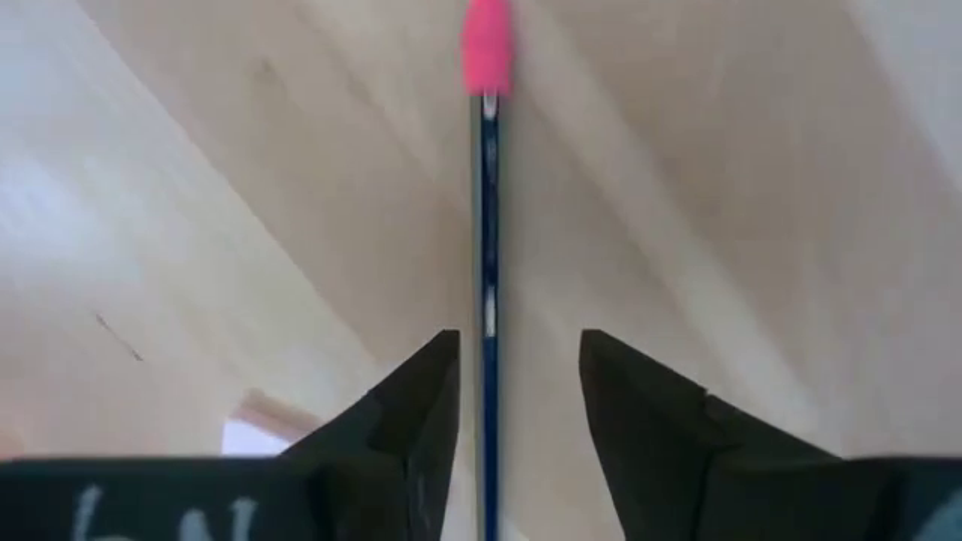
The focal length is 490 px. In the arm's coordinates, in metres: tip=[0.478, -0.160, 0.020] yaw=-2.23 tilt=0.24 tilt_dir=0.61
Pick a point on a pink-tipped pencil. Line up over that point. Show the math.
Pink-tipped pencil: at (486, 44)
Going straight down, the gripper lands at: (539, 316)
Gap right in the picture: about -0.014 m
Gap up in the picture: about 0.067 m
Picture right, in the arm's axes = (cos(yaw), sin(yaw)) = (cos(-2.23), sin(-2.23)) = (-0.612, -0.790)
Picture up, in the arm's axes = (-sin(yaw), cos(yaw)) = (0.790, -0.612)
Move = gap right * picture right + gap up * picture up = -0.014 * (-0.612, -0.790) + 0.067 * (0.790, -0.612) = (0.061, -0.030) m
Goal = tip + move = (0.478, -0.160) + (0.061, -0.030) = (0.539, -0.190) m
Length of the move = sqrt(0.061^2 + (-0.030)^2) = 0.068 m
Lined up before the move (within 0.02 m)? 0.068 >= 0.02, so no
